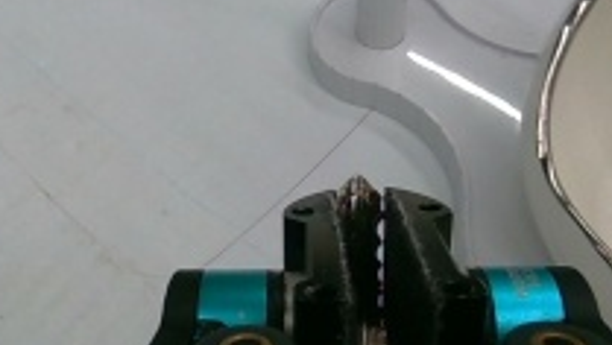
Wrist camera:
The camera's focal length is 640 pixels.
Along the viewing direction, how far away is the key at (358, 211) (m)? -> 0.117
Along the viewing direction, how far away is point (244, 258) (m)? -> 0.232
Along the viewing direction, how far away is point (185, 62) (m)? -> 0.281
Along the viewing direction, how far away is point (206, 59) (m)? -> 0.281
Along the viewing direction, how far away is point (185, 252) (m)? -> 0.234
